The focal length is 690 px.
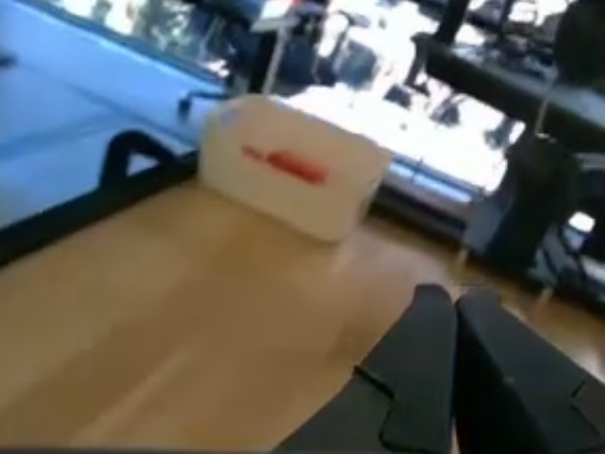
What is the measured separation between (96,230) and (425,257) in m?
0.364

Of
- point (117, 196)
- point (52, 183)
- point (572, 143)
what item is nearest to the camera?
point (117, 196)

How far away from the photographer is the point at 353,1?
134.09 inches

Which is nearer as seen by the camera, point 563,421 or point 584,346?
point 563,421

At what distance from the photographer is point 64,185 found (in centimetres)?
249.9

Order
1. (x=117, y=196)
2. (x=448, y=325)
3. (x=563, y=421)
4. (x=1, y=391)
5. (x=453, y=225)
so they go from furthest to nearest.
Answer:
(x=453, y=225)
(x=117, y=196)
(x=1, y=391)
(x=448, y=325)
(x=563, y=421)

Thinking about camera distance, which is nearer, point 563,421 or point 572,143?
point 563,421

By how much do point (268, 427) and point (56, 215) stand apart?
0.272 metres

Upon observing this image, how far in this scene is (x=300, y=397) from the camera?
1.678 ft

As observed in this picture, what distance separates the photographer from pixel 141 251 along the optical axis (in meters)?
0.628

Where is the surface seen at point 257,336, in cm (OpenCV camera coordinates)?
(-3.4, 8.8, 56.6)

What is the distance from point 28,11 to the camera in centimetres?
404.2

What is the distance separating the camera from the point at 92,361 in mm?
485

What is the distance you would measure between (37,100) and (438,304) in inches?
127.07

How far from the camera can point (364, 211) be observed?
0.795 metres

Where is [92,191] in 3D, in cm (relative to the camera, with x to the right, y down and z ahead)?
(-18.9, -3.3, 65.6)

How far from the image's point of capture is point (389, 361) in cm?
7.8

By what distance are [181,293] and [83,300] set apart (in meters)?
0.079

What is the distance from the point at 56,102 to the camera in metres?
3.133

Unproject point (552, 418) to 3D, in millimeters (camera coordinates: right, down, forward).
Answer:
(24, 18, 63)

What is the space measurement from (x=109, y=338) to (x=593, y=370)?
0.464 m

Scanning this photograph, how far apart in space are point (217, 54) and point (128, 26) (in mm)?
515

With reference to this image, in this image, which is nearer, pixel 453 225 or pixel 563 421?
pixel 563 421
